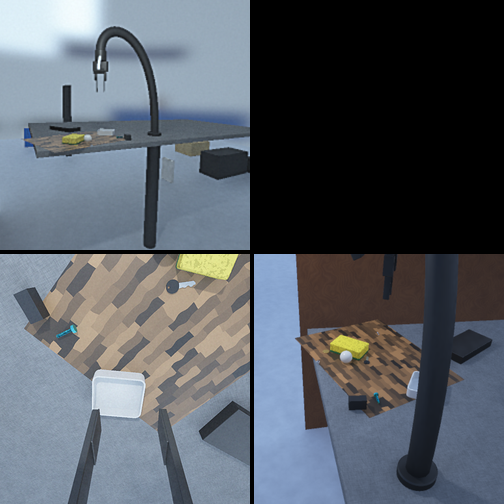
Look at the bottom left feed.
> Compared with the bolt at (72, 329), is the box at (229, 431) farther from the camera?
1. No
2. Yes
2. Yes
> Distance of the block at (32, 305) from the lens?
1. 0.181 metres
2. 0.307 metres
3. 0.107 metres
2. 0.307 metres
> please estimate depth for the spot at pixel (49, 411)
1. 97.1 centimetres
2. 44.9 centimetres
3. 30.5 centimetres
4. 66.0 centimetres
2. 44.9 centimetres
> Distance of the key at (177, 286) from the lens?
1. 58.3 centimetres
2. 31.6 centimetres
2. 31.6 centimetres
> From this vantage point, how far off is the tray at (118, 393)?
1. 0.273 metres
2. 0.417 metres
2. 0.417 metres
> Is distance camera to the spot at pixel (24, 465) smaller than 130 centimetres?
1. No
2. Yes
2. Yes
